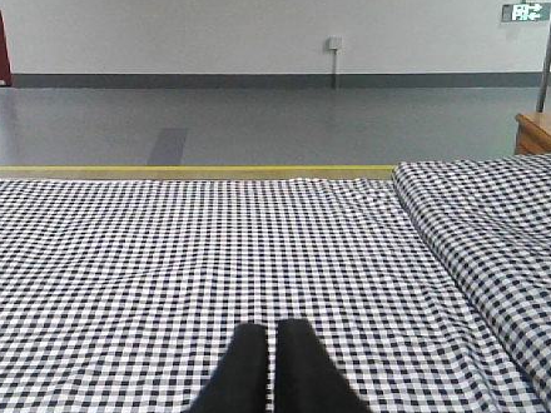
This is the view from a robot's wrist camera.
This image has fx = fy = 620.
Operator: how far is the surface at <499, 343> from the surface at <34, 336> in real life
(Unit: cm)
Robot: 67.4 cm
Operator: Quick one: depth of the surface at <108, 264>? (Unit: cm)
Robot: 111.7 cm
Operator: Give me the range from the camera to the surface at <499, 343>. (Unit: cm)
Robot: 89.8 cm
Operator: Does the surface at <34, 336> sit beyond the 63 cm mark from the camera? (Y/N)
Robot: Y
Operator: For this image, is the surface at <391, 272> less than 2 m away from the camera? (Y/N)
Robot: Y
